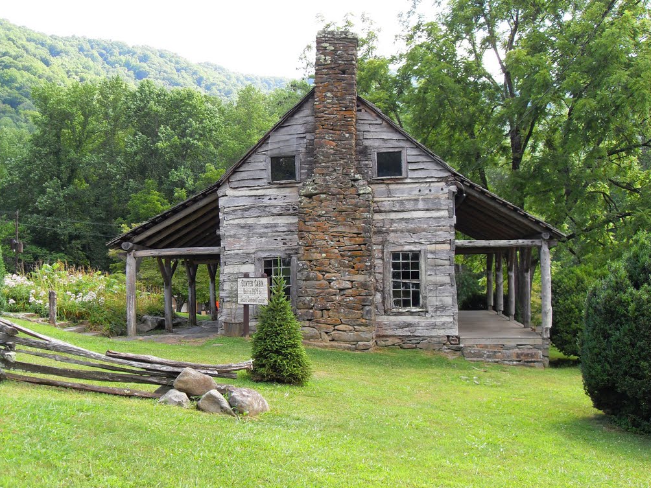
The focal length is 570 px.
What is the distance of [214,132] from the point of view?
43.8 meters

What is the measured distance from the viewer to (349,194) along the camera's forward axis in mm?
14999

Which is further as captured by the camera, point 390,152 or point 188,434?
point 390,152

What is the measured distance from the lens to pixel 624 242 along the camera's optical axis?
60.6ft

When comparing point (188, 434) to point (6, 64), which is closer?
point (188, 434)

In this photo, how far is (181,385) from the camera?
7583 mm

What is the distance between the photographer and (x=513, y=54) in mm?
19985

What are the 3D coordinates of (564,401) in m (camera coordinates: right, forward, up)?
(4.48, 10.69, -2.95)

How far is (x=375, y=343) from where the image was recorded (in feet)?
50.5

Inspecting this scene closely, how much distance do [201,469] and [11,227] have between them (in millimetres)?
40250

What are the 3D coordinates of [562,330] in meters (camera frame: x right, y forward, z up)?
(6.75, 16.23, -2.46)

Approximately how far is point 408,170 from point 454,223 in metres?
1.95

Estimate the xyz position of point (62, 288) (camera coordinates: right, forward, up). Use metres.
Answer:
(-8.27, 17.96, -1.39)

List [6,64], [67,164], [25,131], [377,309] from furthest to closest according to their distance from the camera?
[6,64], [25,131], [67,164], [377,309]

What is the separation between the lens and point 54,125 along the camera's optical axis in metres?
43.8

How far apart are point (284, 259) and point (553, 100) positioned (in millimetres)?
11272

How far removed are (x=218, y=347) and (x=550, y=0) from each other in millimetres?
17720

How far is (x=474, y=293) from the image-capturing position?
90.6ft

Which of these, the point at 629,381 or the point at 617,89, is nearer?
the point at 629,381

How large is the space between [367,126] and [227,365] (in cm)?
941

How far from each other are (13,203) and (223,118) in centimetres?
1784

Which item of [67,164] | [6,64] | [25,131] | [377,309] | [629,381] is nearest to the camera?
[629,381]

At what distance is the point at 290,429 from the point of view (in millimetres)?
6946
